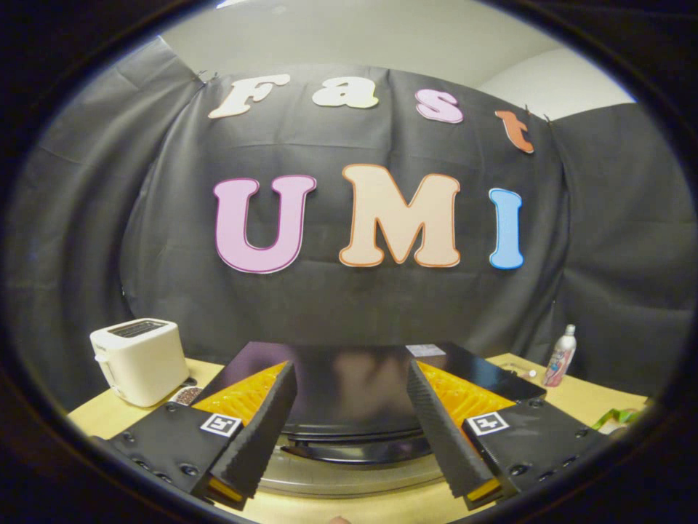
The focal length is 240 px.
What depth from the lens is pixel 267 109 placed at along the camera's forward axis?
24.18 inches

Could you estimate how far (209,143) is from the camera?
591 millimetres

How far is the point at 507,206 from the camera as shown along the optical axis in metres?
0.703

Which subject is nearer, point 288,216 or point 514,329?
point 288,216

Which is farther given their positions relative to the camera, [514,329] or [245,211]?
[514,329]

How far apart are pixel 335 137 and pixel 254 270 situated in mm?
507

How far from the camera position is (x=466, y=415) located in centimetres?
6.9

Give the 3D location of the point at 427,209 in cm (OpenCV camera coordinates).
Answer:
(23.1, -18.1, 66.1)

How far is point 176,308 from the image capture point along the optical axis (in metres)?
0.570

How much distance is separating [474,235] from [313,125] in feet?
2.125

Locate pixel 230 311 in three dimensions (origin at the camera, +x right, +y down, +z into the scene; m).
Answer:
(-0.331, 0.155, 0.593)

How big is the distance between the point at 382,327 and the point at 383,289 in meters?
0.126

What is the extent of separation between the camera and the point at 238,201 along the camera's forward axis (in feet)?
1.966

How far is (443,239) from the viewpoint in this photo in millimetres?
667

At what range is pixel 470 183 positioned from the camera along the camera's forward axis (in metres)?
0.684

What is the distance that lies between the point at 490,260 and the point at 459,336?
1.004 feet

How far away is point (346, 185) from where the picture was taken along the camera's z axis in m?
0.634

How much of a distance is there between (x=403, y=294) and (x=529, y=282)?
0.520 m

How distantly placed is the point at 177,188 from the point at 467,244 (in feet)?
3.097

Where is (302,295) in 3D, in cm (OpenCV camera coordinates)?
(-12.5, 10.0, 61.7)

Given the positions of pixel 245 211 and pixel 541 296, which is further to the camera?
pixel 541 296
